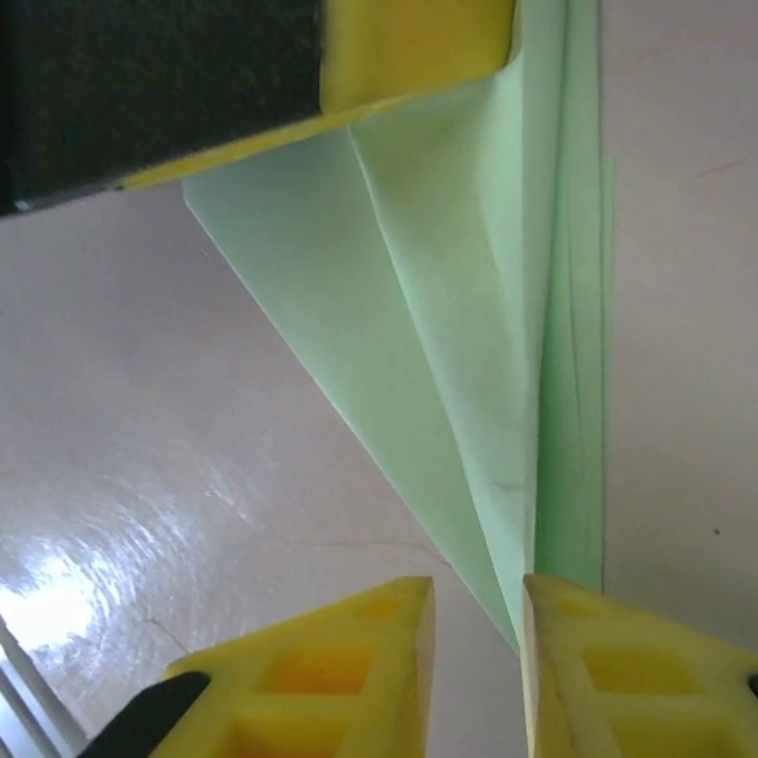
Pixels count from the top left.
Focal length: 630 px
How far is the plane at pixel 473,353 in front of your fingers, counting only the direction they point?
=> That'd be 3.1 centimetres.
